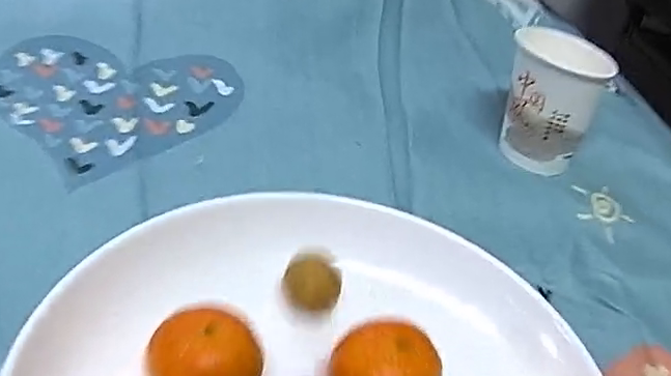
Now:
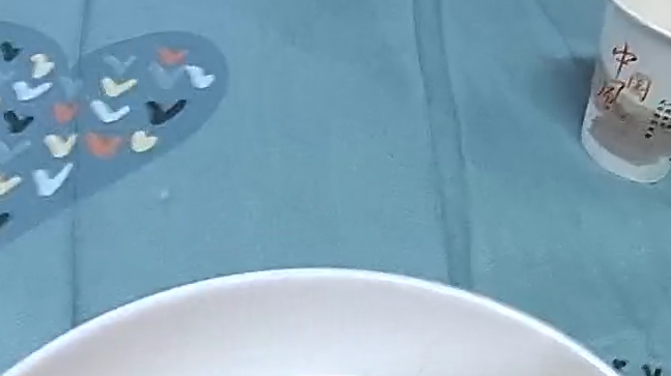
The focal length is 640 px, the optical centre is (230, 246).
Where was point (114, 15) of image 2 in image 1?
[157, 40]
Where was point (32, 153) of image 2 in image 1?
[104, 128]
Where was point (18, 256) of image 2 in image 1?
[102, 190]
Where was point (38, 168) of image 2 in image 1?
[110, 138]
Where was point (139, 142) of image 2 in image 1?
[182, 127]
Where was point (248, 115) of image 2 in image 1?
[259, 115]
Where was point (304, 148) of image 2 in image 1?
[298, 138]
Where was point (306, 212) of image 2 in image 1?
[300, 177]
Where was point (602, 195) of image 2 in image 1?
[512, 181]
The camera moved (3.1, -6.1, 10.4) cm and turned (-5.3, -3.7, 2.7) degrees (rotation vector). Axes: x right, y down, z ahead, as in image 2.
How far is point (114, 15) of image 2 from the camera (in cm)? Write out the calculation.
Same point in image 1: (157, 40)
Lens distortion: too large to triangulate
Depth ≈ 32.0 cm
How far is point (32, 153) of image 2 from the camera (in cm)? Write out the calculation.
Same point in image 1: (104, 128)
Lens distortion: too large to triangulate
Depth ≈ 26.6 cm
